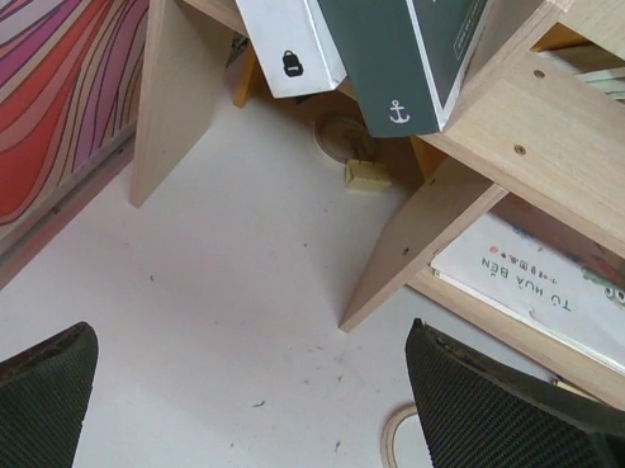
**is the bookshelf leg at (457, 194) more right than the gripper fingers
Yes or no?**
yes

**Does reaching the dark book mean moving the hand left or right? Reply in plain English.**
To bring the tool in line with the dark book, nudge it right.

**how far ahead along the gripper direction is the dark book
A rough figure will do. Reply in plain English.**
Depth-wise, along the approach, the dark book lies in front of the fingers by 142 millimeters.

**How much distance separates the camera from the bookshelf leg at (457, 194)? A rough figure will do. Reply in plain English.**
From where the picture was taken, the bookshelf leg at (457, 194) is about 372 millimeters away.

